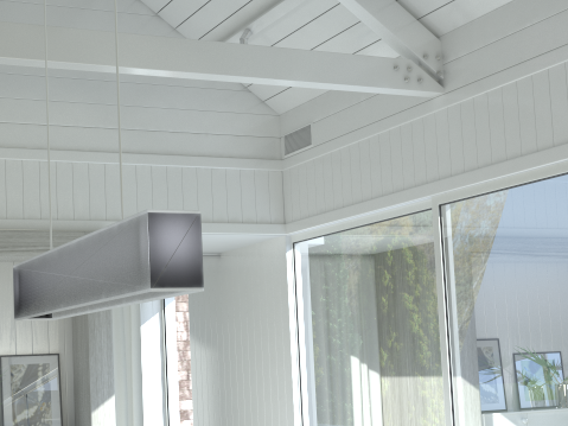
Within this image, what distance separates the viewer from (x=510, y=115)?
261 inches

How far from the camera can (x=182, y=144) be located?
8759 mm

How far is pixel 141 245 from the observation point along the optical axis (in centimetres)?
360

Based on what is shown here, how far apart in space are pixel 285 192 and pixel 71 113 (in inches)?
78.4

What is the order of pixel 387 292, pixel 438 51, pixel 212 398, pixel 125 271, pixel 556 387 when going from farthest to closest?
pixel 212 398 → pixel 387 292 → pixel 438 51 → pixel 556 387 → pixel 125 271

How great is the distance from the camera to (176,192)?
867 centimetres

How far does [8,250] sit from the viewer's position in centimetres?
784

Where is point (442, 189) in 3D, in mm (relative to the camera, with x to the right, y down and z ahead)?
(1060, -155, 7179)

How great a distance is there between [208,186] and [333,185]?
3.63ft

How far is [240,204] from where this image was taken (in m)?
8.94

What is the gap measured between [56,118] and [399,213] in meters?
2.80

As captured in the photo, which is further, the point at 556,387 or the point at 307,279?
the point at 307,279

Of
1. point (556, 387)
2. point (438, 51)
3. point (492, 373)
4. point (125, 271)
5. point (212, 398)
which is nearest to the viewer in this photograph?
point (125, 271)

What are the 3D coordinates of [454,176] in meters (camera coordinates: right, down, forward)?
(1.12, -0.24, 7.08)

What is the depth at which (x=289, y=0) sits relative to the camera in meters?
7.62

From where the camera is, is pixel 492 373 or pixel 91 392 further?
pixel 91 392

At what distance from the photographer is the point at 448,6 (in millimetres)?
6972

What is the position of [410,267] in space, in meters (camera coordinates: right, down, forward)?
(0.90, 0.40, 7.61)

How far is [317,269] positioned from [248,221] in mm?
732

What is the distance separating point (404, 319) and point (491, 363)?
102cm

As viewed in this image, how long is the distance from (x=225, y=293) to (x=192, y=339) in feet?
3.12

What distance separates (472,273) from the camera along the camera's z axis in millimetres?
6944
